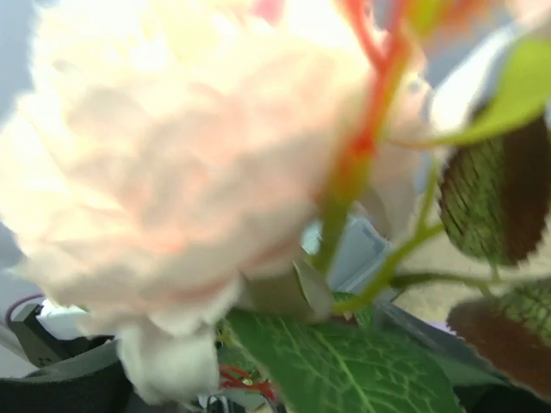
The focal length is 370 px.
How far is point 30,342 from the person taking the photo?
18.80 inches

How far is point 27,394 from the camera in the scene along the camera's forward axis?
46 millimetres

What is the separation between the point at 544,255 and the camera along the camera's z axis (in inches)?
23.90

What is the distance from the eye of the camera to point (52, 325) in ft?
1.53

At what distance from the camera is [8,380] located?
43 mm

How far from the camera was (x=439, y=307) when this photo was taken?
65.3cm

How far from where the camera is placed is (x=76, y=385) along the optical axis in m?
0.06

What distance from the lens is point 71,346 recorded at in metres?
0.49
